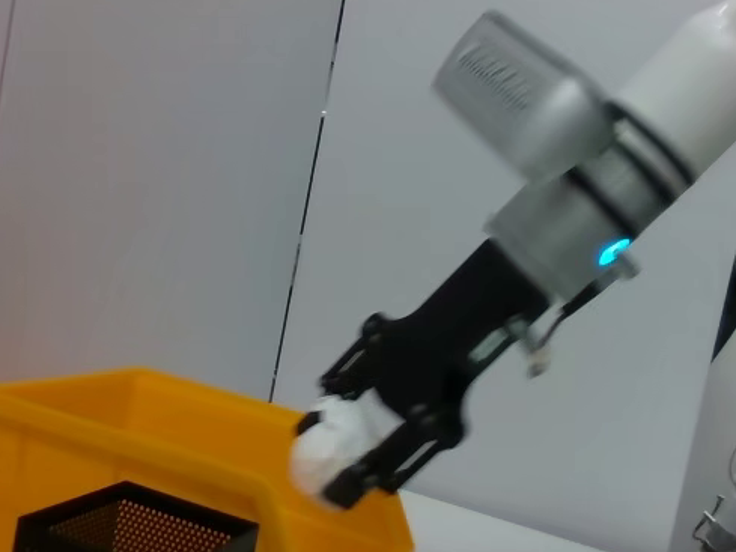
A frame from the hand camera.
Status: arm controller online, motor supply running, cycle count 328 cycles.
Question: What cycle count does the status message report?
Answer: The status message reports 328 cycles.

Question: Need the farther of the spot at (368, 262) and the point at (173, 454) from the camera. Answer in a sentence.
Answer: The spot at (368, 262) is the more distant one.

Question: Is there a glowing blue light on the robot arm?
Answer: Yes, there is.

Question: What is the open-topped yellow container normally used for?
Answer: Storing or carrying things

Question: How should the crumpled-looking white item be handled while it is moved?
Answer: Grip it gently but securely

